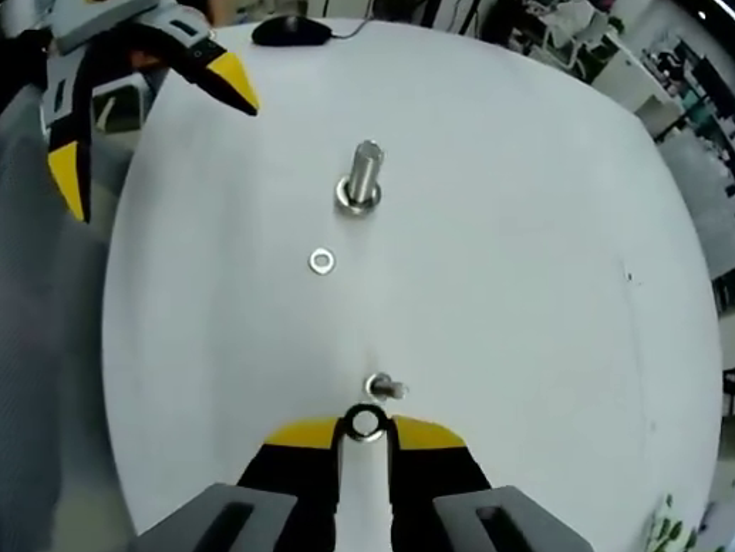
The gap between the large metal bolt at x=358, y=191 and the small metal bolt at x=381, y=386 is 12 cm.
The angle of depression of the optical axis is 69 degrees.
